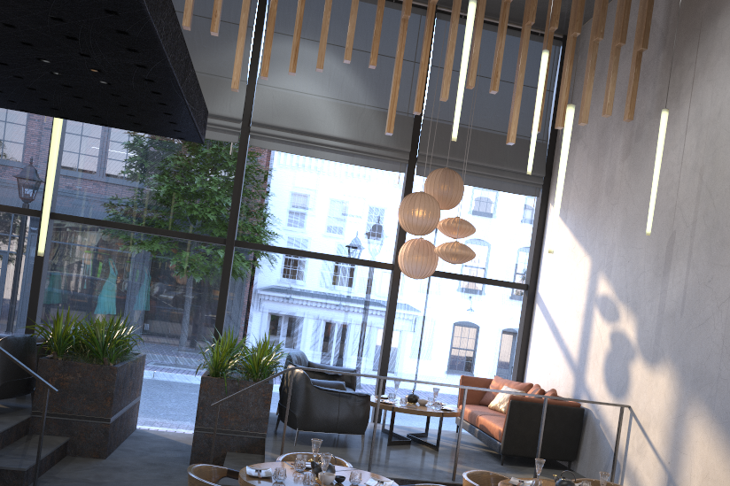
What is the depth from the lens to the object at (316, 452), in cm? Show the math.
Edges: (317, 438), (316, 463)
Actual size parallel to the image plane: about 18.0 cm
Apparent size = sqrt((317 - 316)^2 + (463 - 438)^2) = 25 px
Focal length: about 790 px
Depth = focal length * actual size / apparent size = 790 * 18.0 / 25 = 568.8 cm
